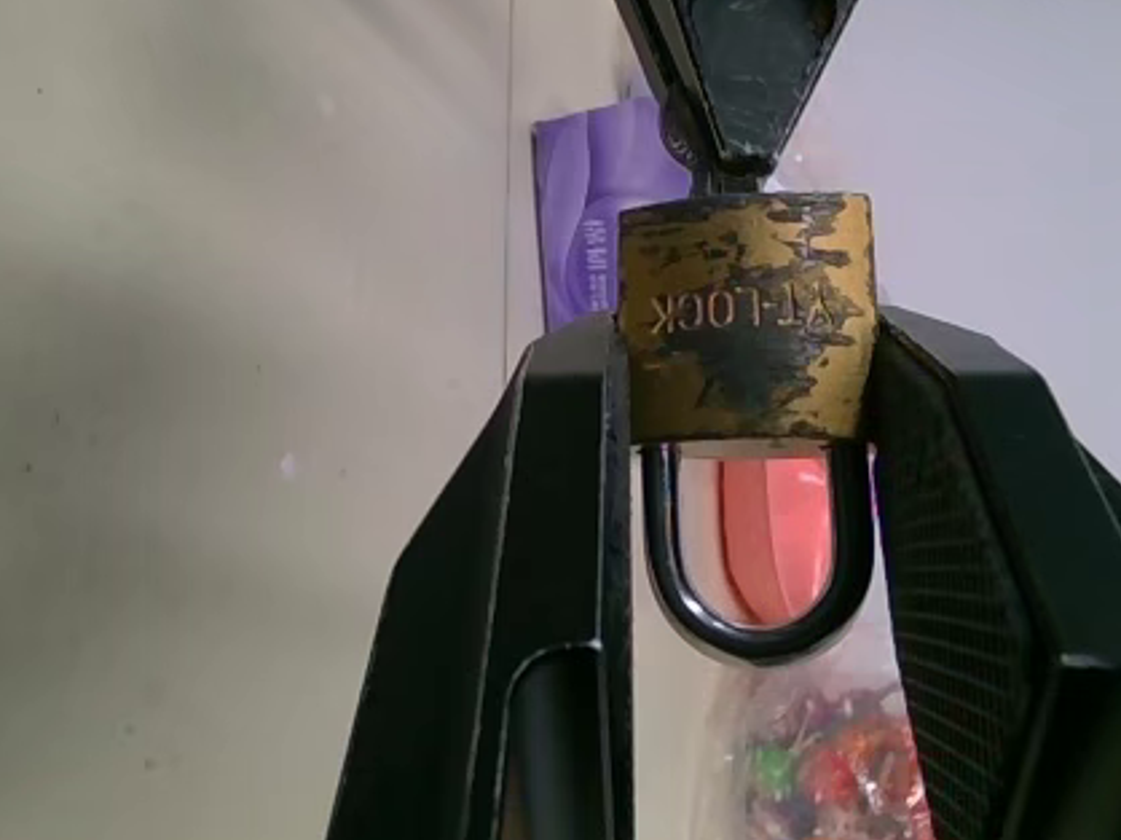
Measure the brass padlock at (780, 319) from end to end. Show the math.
Real span ≈ 2.4 cm
Opposite edges: (618, 319), (878, 319)
Span in pixels = 878 - 618 = 260 px
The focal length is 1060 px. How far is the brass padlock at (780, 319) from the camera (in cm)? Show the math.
Depth = focal length × real span / span in pixels = 1060 × 2.4 / 260 = 9.8 cm
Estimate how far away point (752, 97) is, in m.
0.104
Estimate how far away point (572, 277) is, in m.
0.352
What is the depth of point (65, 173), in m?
0.159
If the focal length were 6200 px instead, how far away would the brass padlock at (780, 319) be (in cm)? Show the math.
Depth = focal length × real span / span in pixels = 6200 × 2.4 / 260 = 57.2 cm
